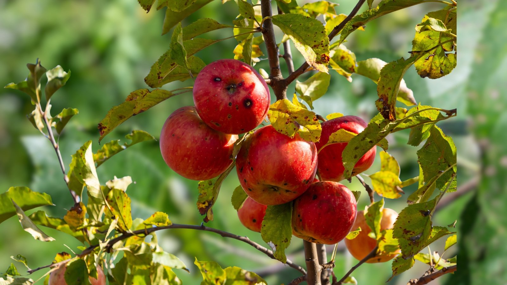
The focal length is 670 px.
Question: How wide does the green foliage at (278, 229) measure (millimeters)? Format: JSON
Answer: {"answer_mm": 28}

Question: More than 30 mm wide: is that true of the partially hidden apple at (275, 166)? Format: JSON
Answer: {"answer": true}

Question: how far is the partially hidden apple at (275, 166) from the yellowing leaf at (294, 120) in real life
I need it in millimeters. Format: JSON
Answer: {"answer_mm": 45}

Question: Could you tell me how long the green leaf at (131, 108) is in the real world (millimeters)? Format: JSON
Answer: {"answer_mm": 72}

Question: As seen in the photo, which lies farther from the camera: the yellowing leaf at (294, 120) or the brown branch at (175, 225)? Format: JSON
Answer: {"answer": "brown branch"}

